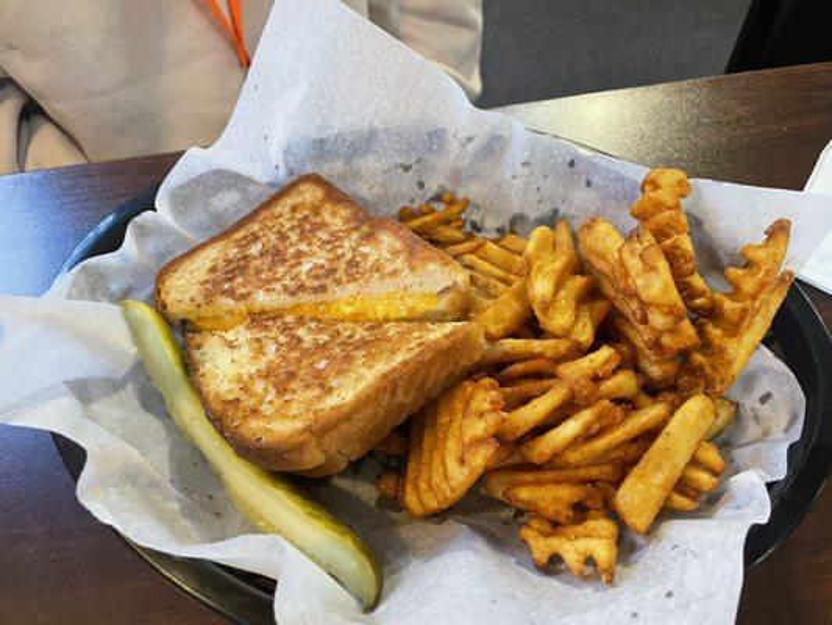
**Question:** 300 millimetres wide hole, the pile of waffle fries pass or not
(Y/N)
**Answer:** Y

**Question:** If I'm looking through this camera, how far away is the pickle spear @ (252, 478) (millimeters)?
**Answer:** 449

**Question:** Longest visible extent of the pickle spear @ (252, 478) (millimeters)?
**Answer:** 139

